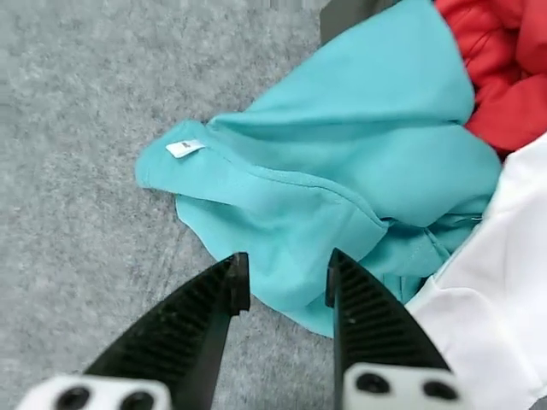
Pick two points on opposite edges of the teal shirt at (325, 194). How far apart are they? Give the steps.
True size: about 14.6 cm
Edge pixels: (213, 257), (471, 113)
Size in the image = sqrt((471 - 213)^2 + (257 - 113)^2) = 295 px
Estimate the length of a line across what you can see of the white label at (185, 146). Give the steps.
True size: about 1.5 cm
Edge pixels: (170, 153), (198, 141)
Size in the image = sqrt((198 - 170)^2 + (153 - 141)^2) = 30 px
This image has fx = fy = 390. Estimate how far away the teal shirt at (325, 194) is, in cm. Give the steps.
Depth = focal length * true size / size in the image = 390 * 14.6 / 295 = 19.3 cm
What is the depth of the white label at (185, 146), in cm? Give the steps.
Depth = focal length * true size / size in the image = 390 * 1.5 / 30 = 19.5 cm
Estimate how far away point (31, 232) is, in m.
0.248
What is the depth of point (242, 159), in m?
0.177
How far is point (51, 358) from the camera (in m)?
0.250
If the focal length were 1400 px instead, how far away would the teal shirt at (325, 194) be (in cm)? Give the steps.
Depth = focal length * true size / size in the image = 1400 * 14.6 / 295 = 69.3 cm
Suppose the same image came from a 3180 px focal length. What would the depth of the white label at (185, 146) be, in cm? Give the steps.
Depth = focal length * true size / size in the image = 3180 * 1.5 / 30 = 159.0 cm
